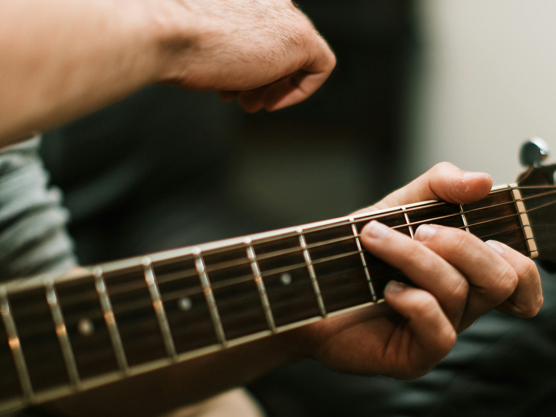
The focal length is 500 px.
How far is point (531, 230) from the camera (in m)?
0.293
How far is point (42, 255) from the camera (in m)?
0.368
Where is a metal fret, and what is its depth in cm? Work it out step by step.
Location: (15, 344)
Edges: (0, 286), (30, 400)
Apparent span = √((30 - 0)² + (400 - 286)²) = 118 px
Physical span ≈ 5.1 cm
Distance = focal length × physical span / apparent span = 500 × 5.1 / 118 = 21.6 cm
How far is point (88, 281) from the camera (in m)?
0.223
